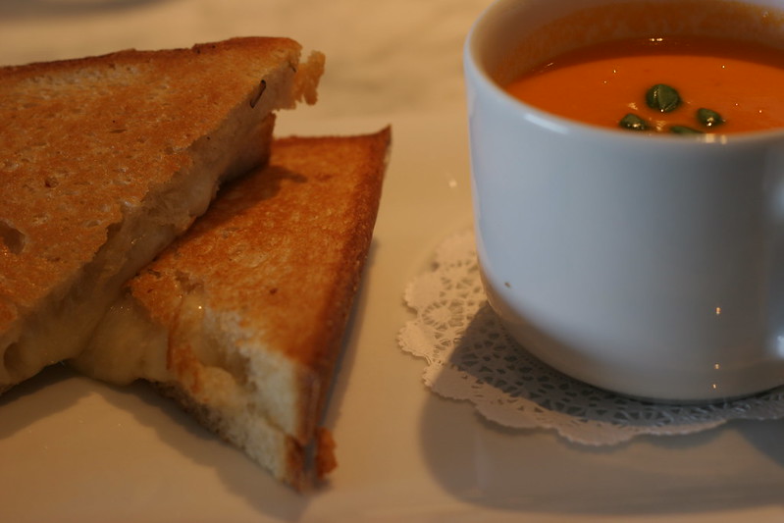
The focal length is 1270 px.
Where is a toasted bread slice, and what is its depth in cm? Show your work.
Pixel: (255, 302)
Opposite edges: (196, 414), (346, 137)
Size in the image = √((346 - 196)² + (414 - 137)²) = 315 px
Physical size ≈ 8.2 cm
Distance = focal length × physical size / size in the image = 1270 × 8.2 / 315 = 33.1 cm
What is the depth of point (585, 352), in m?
0.30
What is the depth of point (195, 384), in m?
0.32
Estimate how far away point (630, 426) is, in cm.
30.6
